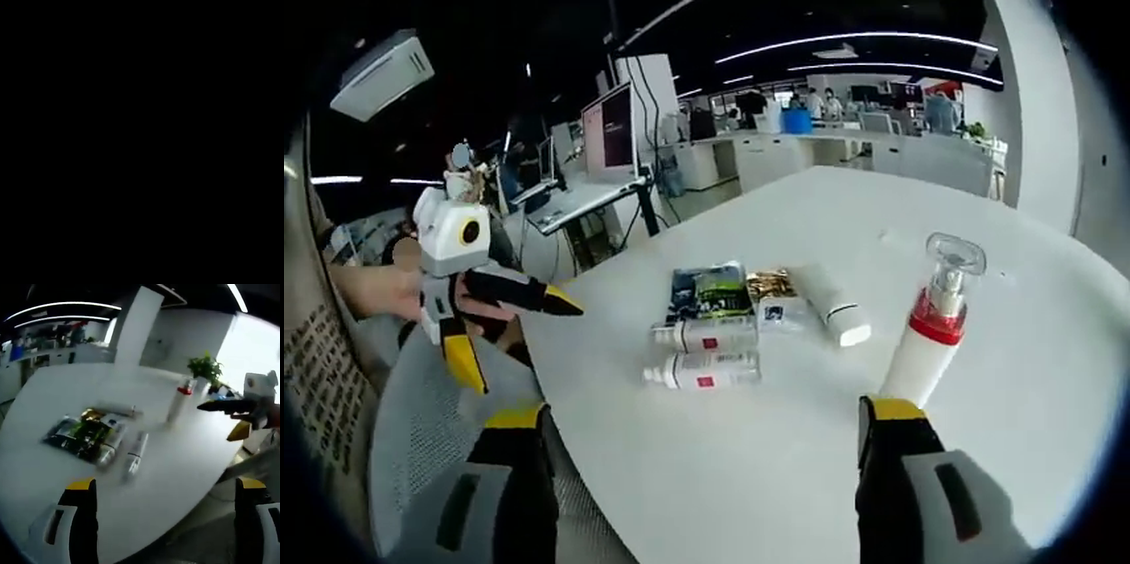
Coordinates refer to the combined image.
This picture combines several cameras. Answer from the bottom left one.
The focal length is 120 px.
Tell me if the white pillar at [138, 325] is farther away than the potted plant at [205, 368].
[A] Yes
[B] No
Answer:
A
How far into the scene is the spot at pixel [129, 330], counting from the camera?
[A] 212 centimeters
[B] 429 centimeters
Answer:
A
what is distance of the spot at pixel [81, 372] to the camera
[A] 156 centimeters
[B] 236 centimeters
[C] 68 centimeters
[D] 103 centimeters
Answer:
C
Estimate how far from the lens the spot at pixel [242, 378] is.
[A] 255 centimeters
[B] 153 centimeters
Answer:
B
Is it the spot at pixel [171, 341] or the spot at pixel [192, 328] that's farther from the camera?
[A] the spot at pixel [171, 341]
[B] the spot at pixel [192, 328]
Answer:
A
